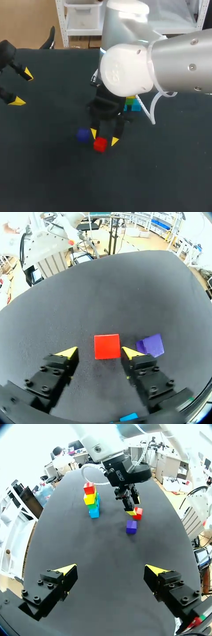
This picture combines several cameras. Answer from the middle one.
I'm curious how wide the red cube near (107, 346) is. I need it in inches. ~1.2 inches.
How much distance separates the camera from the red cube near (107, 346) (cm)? ~10.6 centimetres.
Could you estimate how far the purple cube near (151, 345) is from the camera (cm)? ~10.6 centimetres.
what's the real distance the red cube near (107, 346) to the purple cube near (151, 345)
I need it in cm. ~5.9 centimetres.
